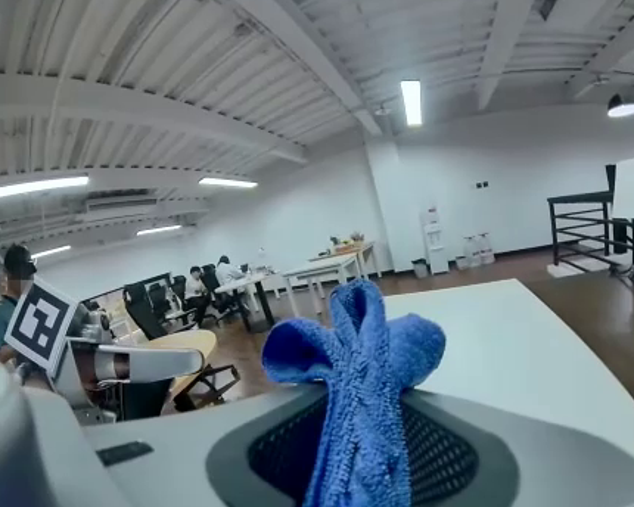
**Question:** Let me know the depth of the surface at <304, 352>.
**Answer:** 0.10 m

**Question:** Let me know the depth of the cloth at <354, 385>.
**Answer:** 0.08 m

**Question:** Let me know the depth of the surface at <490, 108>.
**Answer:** 2.77 m

